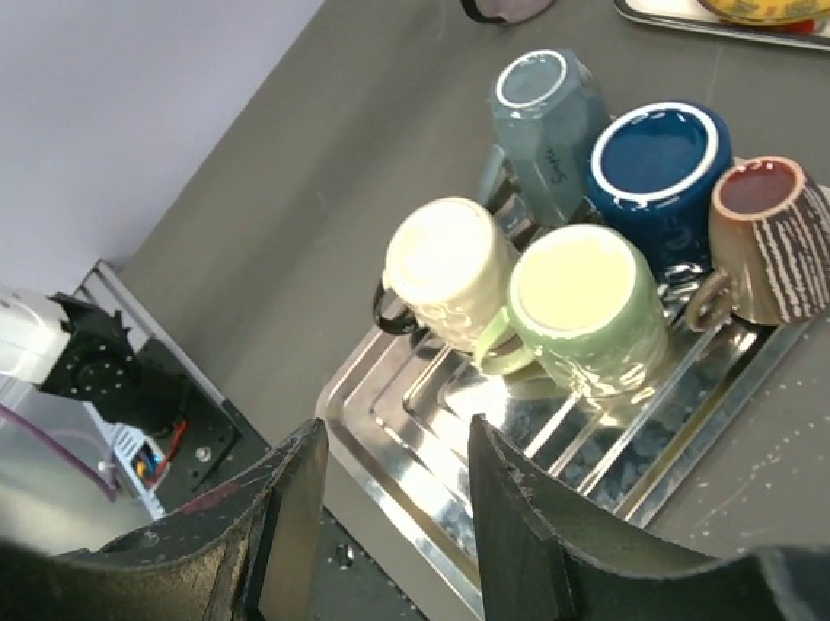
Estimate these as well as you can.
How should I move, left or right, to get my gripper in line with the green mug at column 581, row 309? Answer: My answer: right.
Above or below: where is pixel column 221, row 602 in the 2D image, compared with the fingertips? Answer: Pixel column 221, row 602 appears below the fingertips in the 2D image.
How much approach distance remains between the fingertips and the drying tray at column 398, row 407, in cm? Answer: Roughly 18.0cm ahead of the tips.
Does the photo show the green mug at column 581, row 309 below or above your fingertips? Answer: In the photo, the green mug at column 581, row 309 is above the fingertips.
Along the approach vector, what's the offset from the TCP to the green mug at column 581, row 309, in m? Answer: 0.142m in the pointing direction.
